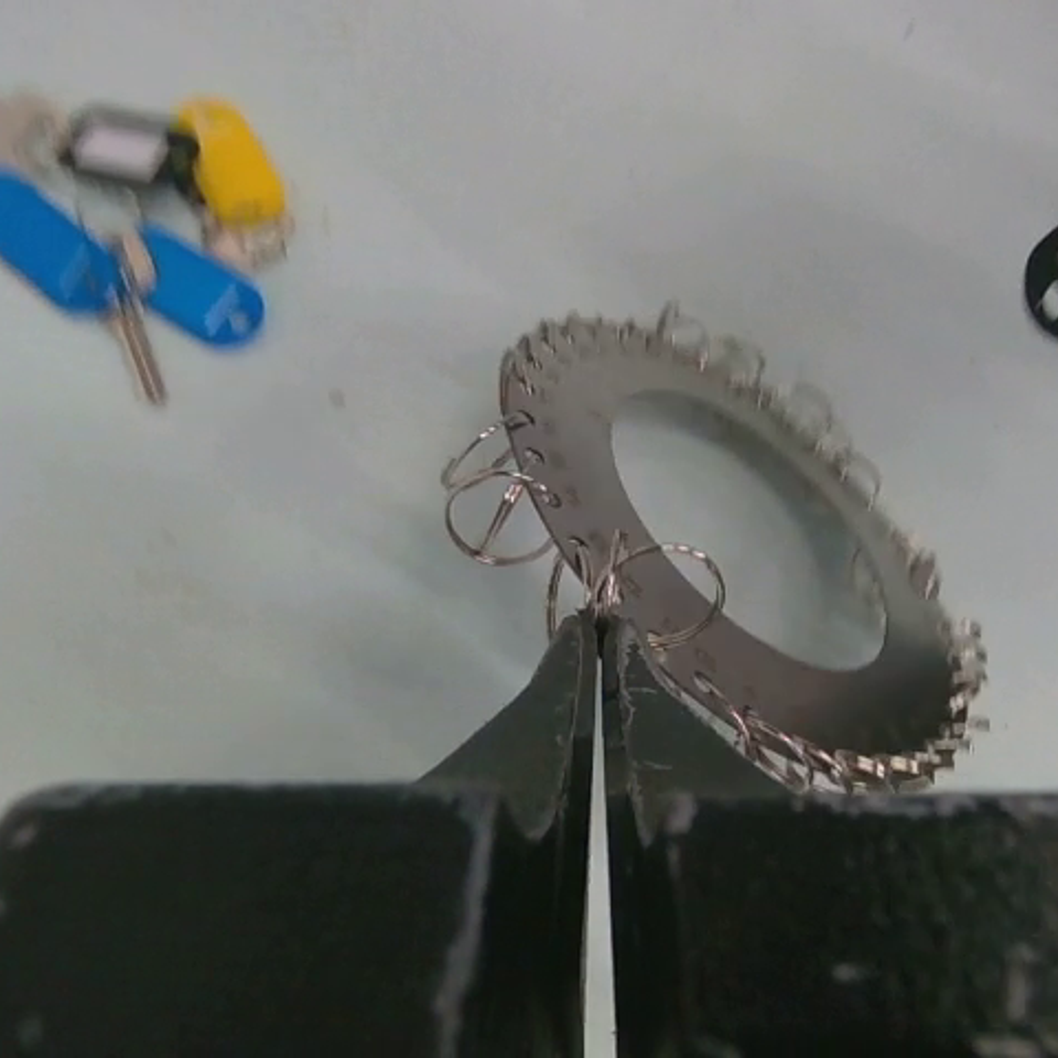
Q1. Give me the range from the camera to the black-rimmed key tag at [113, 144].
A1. roughly 24.5 cm

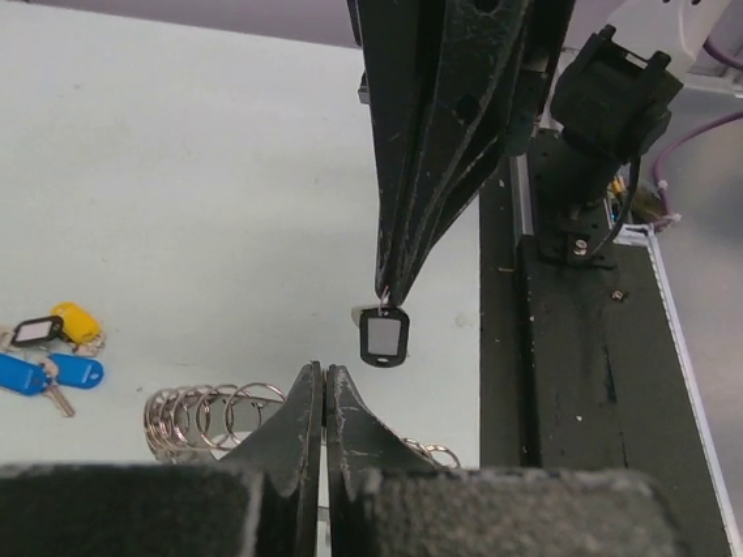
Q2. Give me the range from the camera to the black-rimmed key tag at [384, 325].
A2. roughly 21.8 cm

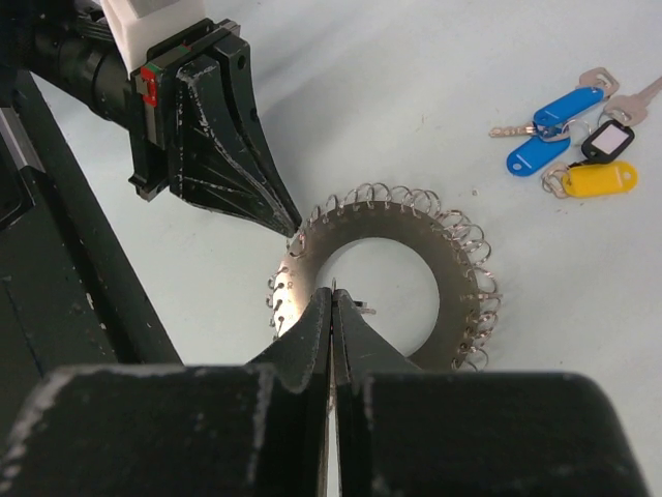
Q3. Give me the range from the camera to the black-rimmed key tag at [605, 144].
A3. roughly 26.8 cm

